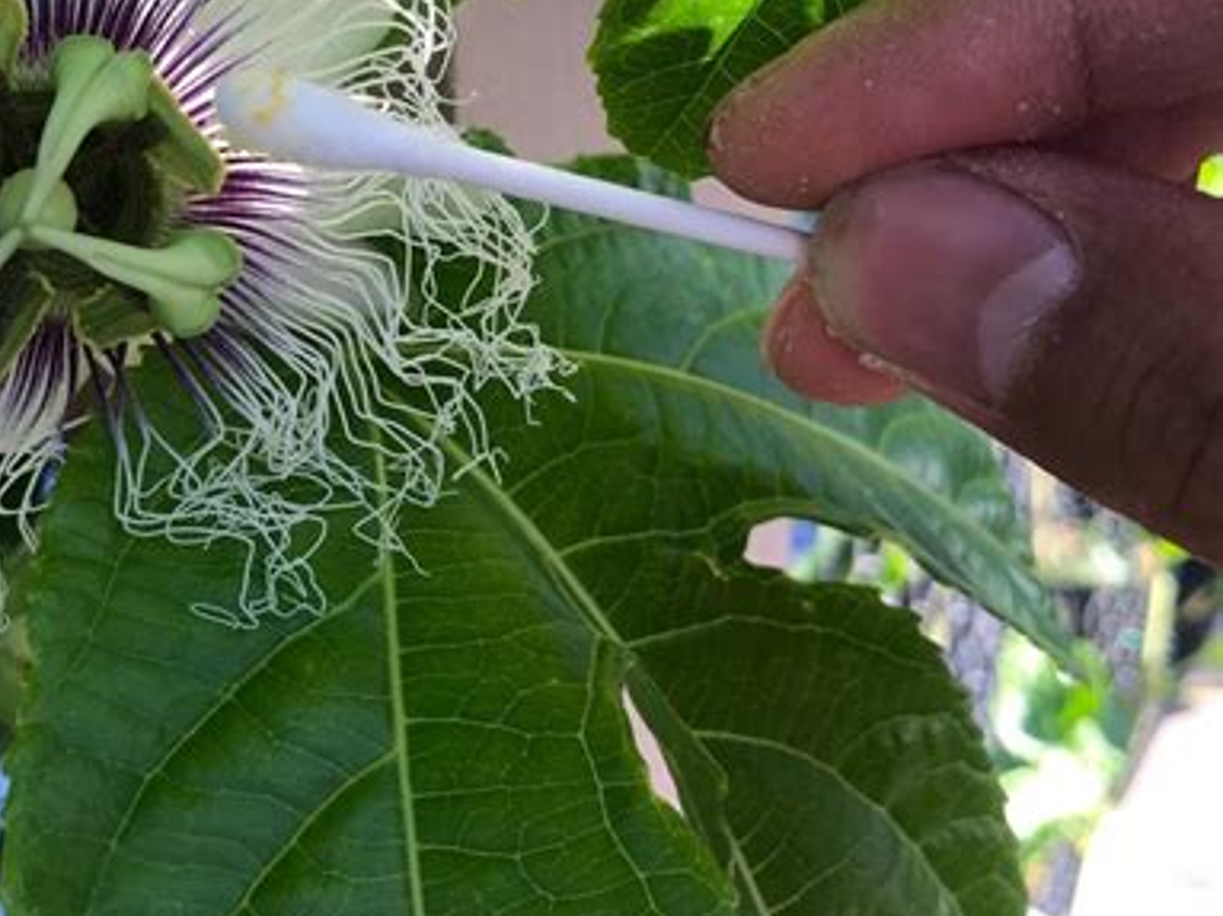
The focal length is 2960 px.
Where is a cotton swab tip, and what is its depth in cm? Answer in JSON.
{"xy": [308, 122], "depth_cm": 22.9}
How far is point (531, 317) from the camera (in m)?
0.28
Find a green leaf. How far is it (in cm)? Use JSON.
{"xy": [455, 745], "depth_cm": 24.0}
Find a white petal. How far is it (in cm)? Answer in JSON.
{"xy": [317, 14], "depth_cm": 24.8}
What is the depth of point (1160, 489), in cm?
22.1
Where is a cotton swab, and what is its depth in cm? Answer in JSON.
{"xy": [461, 164], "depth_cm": 22.2}
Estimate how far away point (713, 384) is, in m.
0.29
